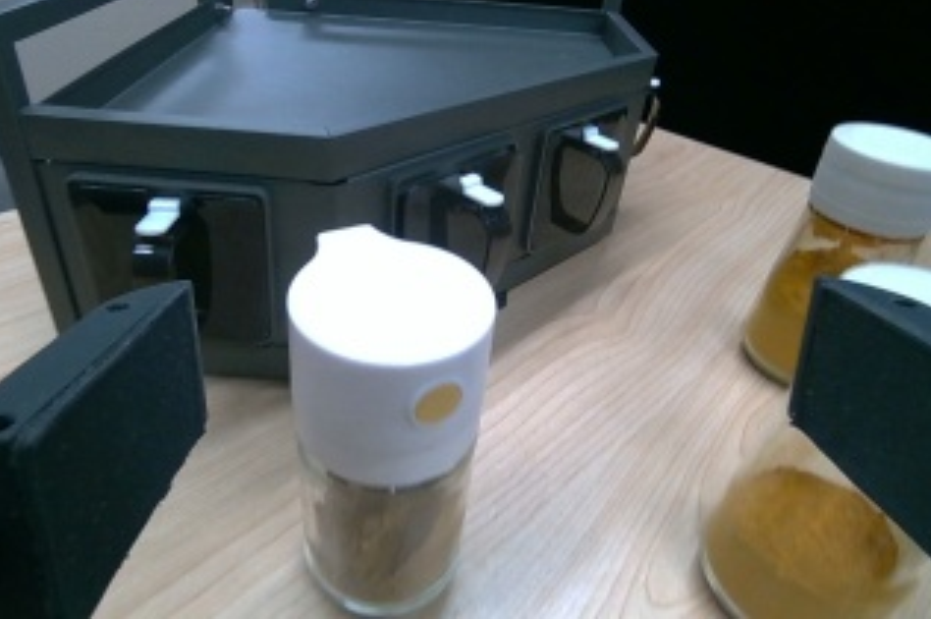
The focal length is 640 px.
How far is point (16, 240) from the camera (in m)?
0.463
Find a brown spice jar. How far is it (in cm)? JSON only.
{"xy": [390, 422], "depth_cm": 18.5}
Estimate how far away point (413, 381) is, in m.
0.177
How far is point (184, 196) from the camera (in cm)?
28.2
